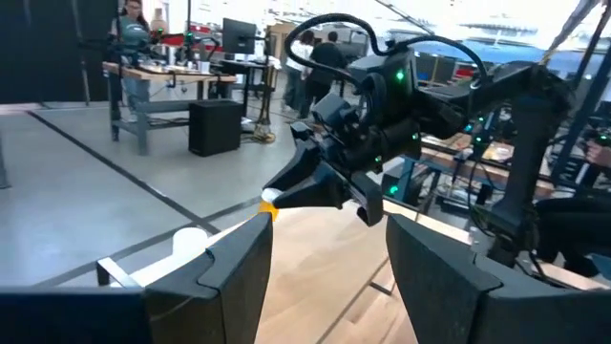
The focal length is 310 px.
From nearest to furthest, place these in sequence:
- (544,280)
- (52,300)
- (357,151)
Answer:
(52,300) < (357,151) < (544,280)

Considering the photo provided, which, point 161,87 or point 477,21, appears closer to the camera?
point 161,87

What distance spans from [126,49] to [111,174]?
145.3 cm

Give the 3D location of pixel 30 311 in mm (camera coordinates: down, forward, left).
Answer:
(15, 34, 31)

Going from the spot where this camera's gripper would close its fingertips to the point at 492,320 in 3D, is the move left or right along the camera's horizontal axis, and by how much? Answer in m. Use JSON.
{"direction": "right", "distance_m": 0.024}

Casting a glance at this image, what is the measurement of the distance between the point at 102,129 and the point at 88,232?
94.72 inches

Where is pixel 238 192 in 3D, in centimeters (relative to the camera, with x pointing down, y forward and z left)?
(16.2, 281.5, 62.9)

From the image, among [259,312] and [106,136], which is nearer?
[259,312]

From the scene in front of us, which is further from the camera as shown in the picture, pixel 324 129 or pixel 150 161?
pixel 150 161

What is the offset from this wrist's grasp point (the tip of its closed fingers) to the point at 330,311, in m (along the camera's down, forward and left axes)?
(0.123, 0.212, -0.014)

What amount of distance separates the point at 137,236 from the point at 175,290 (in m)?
2.24

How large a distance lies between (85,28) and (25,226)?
12.118 ft

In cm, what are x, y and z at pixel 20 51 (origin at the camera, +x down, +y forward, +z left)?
(-156.5, 388.6, 363.5)

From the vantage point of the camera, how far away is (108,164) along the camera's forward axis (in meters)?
2.90

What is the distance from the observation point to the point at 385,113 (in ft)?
1.19

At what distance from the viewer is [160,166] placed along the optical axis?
3.07 m

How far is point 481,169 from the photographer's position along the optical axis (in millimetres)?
1590

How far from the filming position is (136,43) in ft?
11.01

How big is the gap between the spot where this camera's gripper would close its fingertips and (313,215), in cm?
40.5

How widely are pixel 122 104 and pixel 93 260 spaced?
95.36 inches

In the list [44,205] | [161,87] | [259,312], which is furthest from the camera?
[161,87]

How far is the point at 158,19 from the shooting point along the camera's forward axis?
171.83 inches

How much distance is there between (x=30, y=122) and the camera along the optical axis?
3661 mm

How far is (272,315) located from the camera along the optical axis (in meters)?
0.30

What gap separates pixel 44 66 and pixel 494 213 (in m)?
5.45

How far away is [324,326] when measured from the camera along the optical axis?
11.89 inches

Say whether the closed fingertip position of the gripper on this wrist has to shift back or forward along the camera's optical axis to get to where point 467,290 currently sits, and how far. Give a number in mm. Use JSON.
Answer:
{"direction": "back", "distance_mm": 47}
